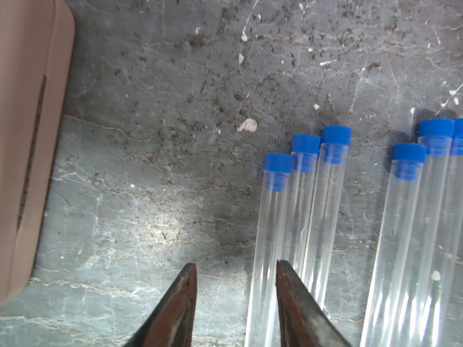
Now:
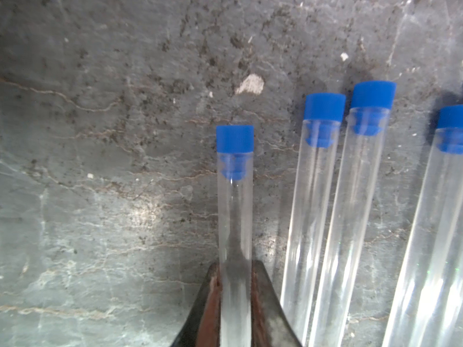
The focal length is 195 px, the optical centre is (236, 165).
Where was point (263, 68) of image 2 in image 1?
[256, 114]
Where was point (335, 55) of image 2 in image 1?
[309, 106]
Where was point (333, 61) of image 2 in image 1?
[308, 109]
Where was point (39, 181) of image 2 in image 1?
[97, 188]
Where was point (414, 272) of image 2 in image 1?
[382, 279]
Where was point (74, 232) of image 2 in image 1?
[117, 227]
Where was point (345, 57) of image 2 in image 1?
[317, 107]
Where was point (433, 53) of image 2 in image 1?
[385, 104]
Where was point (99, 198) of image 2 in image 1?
[137, 202]
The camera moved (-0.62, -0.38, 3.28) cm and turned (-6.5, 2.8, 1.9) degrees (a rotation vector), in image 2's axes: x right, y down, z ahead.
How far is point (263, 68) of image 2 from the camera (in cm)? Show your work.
In image 1: (256, 114)
Lens distortion: small, but non-square pixels can throw off triangulation
Depth by eye: about 8.7 cm
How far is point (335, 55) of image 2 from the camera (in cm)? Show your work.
In image 1: (309, 106)
Lens distortion: small, but non-square pixels can throw off triangulation
Depth by eye: about 9.0 cm
